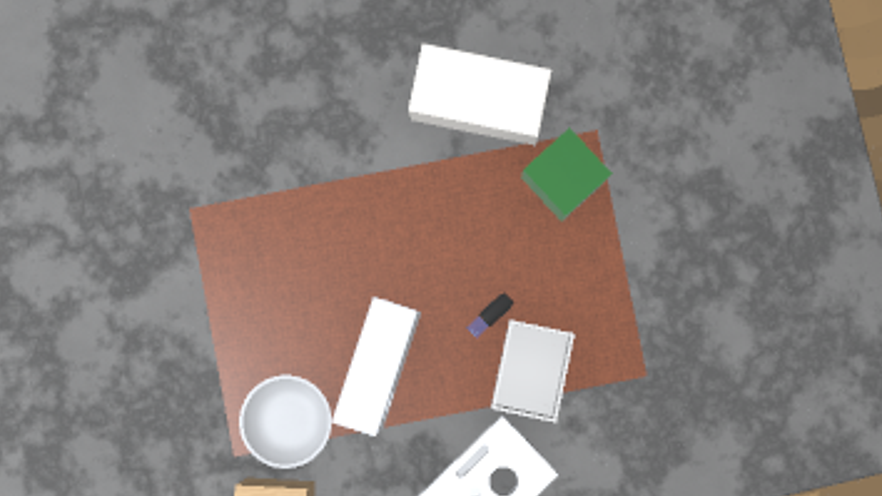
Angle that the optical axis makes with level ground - 86°
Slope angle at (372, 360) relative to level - 0°
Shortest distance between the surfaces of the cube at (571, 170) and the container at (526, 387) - 94mm
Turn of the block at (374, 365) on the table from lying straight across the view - 72°
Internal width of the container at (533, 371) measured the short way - 51mm
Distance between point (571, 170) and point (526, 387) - 193mm
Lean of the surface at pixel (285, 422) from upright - 90°
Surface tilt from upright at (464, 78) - 90°
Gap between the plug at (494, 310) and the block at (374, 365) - 42mm
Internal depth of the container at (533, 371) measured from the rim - 31mm
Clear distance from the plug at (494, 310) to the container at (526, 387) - 7mm
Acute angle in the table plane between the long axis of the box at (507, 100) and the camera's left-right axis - 12°
